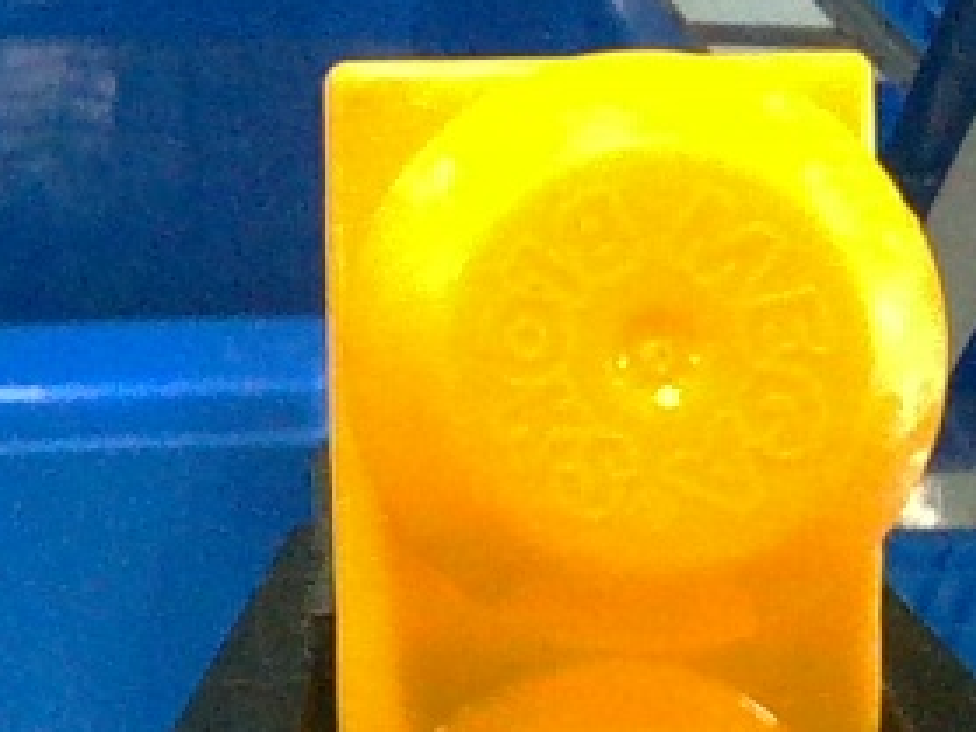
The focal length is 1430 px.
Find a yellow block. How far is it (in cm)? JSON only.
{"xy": [627, 551], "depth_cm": 6.7}
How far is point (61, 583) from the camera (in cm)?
31.2
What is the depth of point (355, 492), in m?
0.072
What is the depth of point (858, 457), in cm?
6.5
